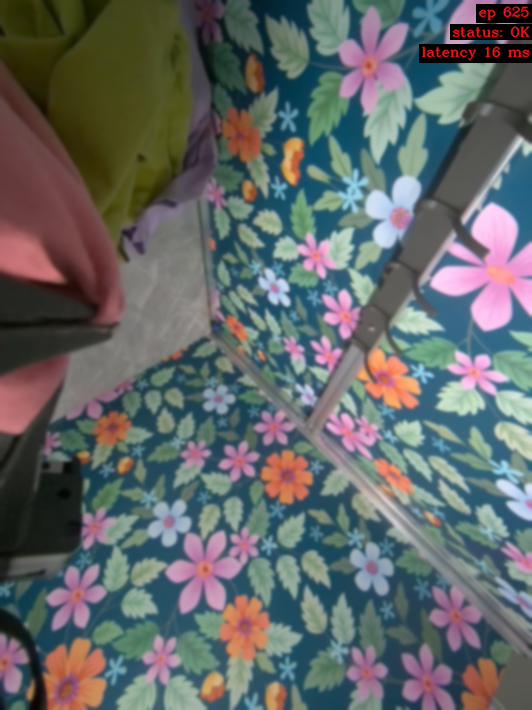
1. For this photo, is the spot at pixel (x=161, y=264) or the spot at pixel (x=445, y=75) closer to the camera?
The spot at pixel (x=445, y=75) is the nearer one.
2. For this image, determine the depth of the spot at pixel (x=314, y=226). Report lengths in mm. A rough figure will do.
Approximately 433 mm.
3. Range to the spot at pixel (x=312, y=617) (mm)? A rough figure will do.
Its depth is about 631 mm.
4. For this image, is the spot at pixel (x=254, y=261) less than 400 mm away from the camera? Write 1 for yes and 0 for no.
0
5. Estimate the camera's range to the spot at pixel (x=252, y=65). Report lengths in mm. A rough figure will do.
It's roughly 346 mm from the lens.
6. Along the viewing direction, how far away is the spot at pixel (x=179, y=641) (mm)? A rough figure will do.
I'd say 601 mm.
